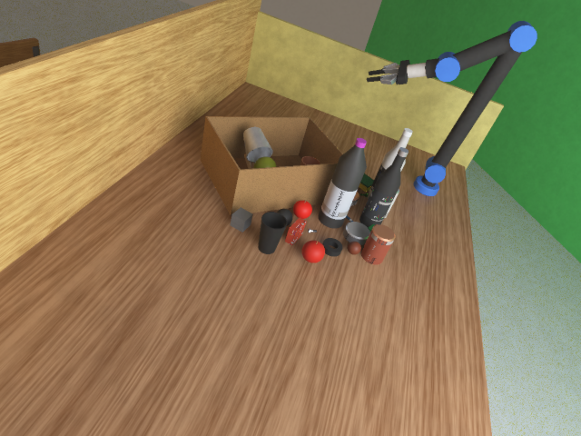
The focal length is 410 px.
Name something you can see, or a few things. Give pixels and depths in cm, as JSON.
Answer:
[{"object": "bottle", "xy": [343, 185], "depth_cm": 124.9}, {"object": "cup", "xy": [269, 233], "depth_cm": 113.4}]

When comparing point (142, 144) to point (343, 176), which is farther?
point (142, 144)

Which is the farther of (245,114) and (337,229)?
(245,114)

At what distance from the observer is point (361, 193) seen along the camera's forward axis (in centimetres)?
153.7

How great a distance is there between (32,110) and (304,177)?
72.2 cm

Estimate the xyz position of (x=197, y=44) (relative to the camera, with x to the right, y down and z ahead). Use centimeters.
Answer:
(-31.5, -59.0, 143.5)

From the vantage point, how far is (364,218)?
1.394 metres

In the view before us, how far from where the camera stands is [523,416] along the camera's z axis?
2001 mm

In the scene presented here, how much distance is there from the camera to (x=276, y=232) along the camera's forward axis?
1128 millimetres

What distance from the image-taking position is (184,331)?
94.9cm

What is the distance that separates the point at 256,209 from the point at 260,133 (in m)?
0.261

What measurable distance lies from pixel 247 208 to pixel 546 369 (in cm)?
208.9

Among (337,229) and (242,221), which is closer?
(242,221)

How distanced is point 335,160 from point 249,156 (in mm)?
298

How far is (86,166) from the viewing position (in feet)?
3.647

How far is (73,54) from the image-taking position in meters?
0.914

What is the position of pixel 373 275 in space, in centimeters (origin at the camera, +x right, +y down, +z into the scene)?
(25.2, 17.4, 123.0)

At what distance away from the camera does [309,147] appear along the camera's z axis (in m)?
1.579
